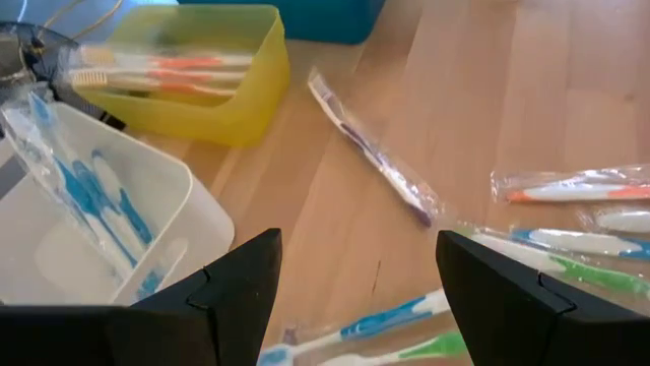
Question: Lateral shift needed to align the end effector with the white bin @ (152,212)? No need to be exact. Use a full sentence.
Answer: I need to move sideways to line up with the white bin @ (152,212), and the move is 17 cm left.

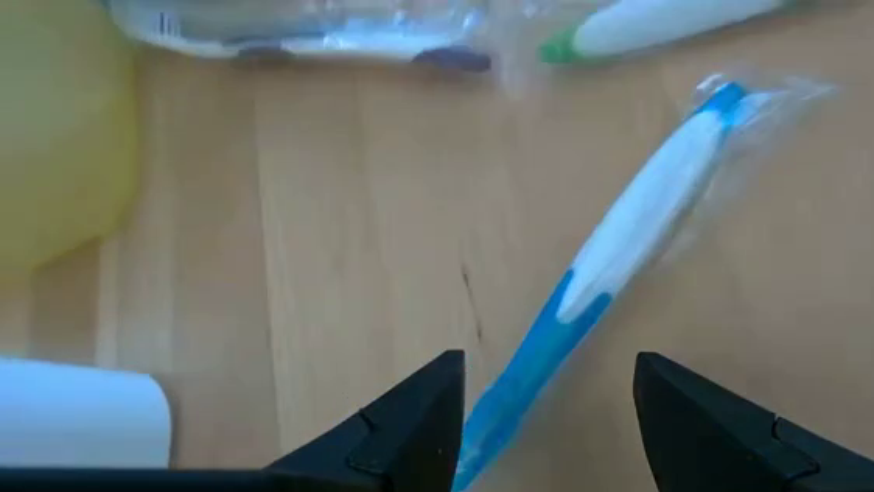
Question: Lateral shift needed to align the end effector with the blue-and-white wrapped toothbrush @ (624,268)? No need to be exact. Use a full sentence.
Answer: I need to move sideways to line up with the blue-and-white wrapped toothbrush @ (624,268), and the move is 2 cm right.

